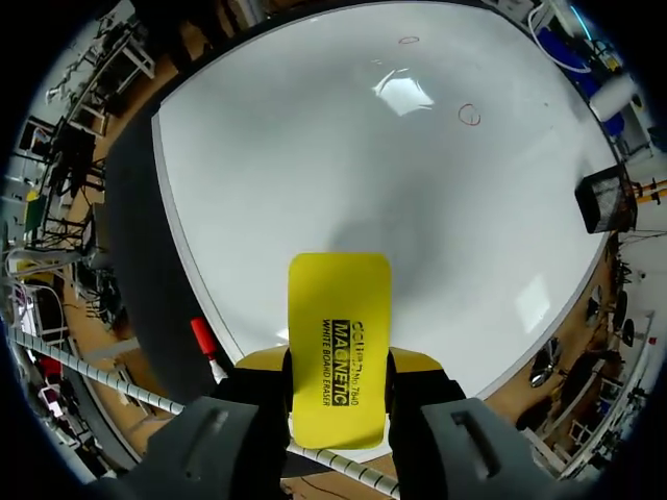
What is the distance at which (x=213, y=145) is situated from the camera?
0.193 meters

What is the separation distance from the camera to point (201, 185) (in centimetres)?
19.1

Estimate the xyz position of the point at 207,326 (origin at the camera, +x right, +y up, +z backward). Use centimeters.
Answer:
(-13.3, -7.3, -18.6)

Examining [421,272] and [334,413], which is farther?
[421,272]

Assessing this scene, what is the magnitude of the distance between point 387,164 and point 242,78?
22.5cm

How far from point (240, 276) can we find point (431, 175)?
0.640 ft

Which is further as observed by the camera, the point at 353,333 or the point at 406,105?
the point at 406,105

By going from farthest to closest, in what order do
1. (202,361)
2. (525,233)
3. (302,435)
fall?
1. (202,361)
2. (525,233)
3. (302,435)

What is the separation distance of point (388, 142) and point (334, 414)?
0.208 metres

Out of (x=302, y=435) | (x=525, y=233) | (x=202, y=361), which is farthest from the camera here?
(x=202, y=361)

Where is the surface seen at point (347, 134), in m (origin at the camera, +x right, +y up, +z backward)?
(0.008, 0.112, -0.183)

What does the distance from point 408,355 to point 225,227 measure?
18.4 cm

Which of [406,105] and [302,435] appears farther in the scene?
[406,105]

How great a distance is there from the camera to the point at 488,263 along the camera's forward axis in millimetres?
170

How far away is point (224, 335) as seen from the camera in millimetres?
183

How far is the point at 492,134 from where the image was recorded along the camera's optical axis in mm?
173

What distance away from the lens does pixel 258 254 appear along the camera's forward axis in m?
0.183

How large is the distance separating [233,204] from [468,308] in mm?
237

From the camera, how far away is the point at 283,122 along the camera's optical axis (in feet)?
0.615

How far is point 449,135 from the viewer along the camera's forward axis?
17.6cm

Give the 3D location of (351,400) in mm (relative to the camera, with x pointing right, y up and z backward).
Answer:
(6, -65, -83)

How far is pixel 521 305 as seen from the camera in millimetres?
165

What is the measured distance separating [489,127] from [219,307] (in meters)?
0.344
